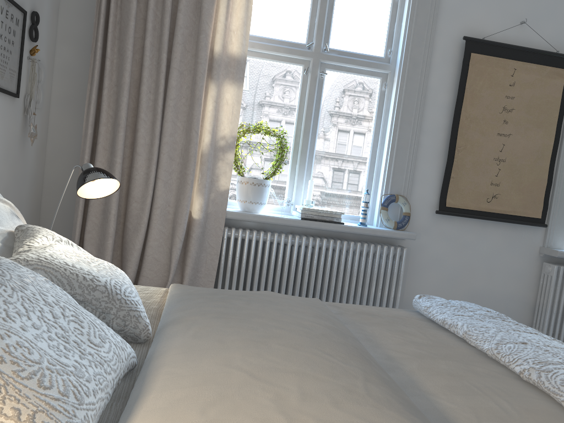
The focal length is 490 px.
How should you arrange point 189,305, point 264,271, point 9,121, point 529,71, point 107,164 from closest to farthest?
point 189,305
point 9,121
point 107,164
point 264,271
point 529,71

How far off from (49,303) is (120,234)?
6.63 ft

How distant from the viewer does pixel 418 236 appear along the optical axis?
322 centimetres

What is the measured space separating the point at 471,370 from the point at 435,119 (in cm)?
228

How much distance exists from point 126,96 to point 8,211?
4.19ft

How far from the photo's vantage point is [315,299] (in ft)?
5.80

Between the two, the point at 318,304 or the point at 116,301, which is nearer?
the point at 116,301

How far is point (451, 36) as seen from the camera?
3120mm

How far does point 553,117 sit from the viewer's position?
321cm

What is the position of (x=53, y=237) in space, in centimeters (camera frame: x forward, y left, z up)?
(134, 63, -5)

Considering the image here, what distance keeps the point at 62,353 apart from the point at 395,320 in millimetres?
1149

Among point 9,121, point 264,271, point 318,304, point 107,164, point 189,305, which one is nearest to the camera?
point 189,305

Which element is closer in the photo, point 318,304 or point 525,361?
point 525,361

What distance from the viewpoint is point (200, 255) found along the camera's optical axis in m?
2.82

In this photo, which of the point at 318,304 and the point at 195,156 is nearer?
the point at 318,304

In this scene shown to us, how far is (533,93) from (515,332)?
2.31 metres

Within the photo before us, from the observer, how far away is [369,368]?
3.29 ft

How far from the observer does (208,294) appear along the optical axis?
58.3 inches

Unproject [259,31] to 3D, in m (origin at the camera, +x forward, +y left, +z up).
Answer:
(3.09, 0.14, 1.20)

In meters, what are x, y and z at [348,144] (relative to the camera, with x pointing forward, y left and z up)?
(3.23, -0.44, 0.50)

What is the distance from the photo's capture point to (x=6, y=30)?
7.18 feet

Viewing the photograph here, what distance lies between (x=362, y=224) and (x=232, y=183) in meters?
0.87

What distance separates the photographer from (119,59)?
266cm
